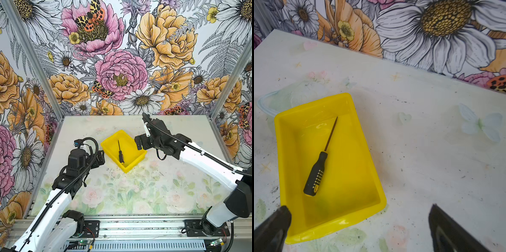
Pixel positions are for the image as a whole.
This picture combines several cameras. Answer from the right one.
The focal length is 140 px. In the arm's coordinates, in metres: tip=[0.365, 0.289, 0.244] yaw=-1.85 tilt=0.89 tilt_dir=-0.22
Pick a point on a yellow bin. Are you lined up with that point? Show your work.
Yellow bin: pixel (280, 150)
Spot straight below the gripper: (365, 203)
Offset right in the image ~ -0.169 m
Offset up in the image ~ 0.094 m
Image right, in the arm's axes = (cos(yaw), sin(yaw)) = (cos(-1.85), sin(-1.85)) = (-0.276, -0.961)
Image up, in the arm's axes = (-sin(yaw), cos(yaw)) = (0.961, -0.276)
Move = offset right * image right + offset up * image up = -0.169 * (-0.276, -0.961) + 0.094 * (0.961, -0.276) = (0.137, 0.136) m
New position = tip + move = (0.365, 0.289) + (0.137, 0.136) = (0.502, 0.425) m
Length of the move = sqrt(0.137**2 + 0.136**2) = 0.193 m
Lined up (within 0.02 m)? 0.193 >= 0.02, so no
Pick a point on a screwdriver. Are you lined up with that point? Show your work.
Screwdriver: pixel (320, 164)
Spot straight below the gripper: (365, 203)
Offset right in the image ~ -0.100 m
Offset up in the image ~ 0.075 m
Image right, in the arm's axes = (cos(yaw), sin(yaw)) = (cos(-1.85), sin(-1.85)) = (-0.276, -0.961)
Image up, in the arm's axes = (-sin(yaw), cos(yaw)) = (0.961, -0.276)
Move = offset right * image right + offset up * image up = -0.100 * (-0.276, -0.961) + 0.075 * (0.961, -0.276) = (0.100, 0.075) m
New position = tip + move = (0.365, 0.289) + (0.100, 0.075) = (0.465, 0.364) m
Length of the move = sqrt(0.100**2 + 0.075**2) = 0.125 m
Lined up (within 0.02 m)? 0.125 >= 0.02, so no
